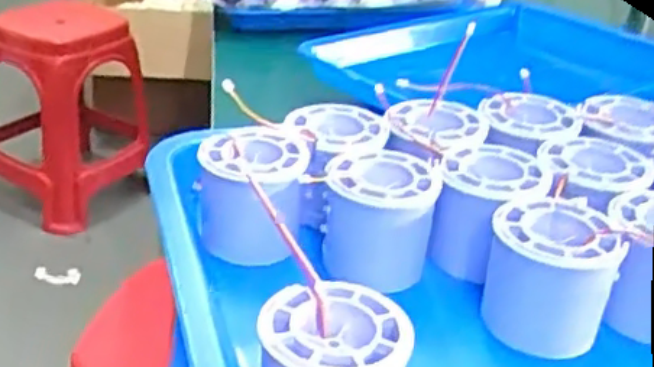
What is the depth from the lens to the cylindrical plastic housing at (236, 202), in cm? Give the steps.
Edge pixels: (253, 126), (253, 266)
Physical span across the view ≈ 7.3 cm
Apparent span = 266 − 126 = 140 px
Focal length ≈ 860 px
Distance from the camera = focal length × physical span ÷ apparent span = 860 × 7.3 ÷ 140 = 44.8 cm
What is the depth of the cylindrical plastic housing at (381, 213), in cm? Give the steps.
Edge pixels: (385, 149), (385, 294)
Physical span across the view ≈ 7.3 cm
Apparent span = 294 − 149 = 145 px
Distance from the camera = focal length × physical span ÷ apparent span = 860 × 7.3 ÷ 145 = 43.3 cm
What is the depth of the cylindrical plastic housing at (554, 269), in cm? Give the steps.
Edge pixels: (551, 197), (551, 360)
Physical span across the view ≈ 7.4 cm
Apparent span = 360 − 197 = 163 px
Distance from the camera = focal length × physical span ÷ apparent span = 860 × 7.4 ÷ 163 = 39.0 cm
